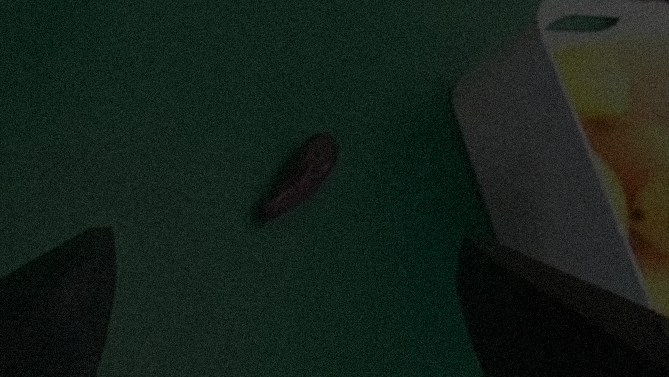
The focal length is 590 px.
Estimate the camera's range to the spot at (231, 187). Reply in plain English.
That's 29cm.
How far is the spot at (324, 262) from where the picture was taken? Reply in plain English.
Maybe 31cm.
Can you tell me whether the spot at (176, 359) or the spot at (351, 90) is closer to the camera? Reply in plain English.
The spot at (176, 359).
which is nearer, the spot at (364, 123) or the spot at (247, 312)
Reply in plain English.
Looks like the spot at (247, 312).
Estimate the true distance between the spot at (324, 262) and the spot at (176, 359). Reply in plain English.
Somewhere around 9cm.
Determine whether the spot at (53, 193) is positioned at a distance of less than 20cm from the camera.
No
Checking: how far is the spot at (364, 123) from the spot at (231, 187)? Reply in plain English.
10cm
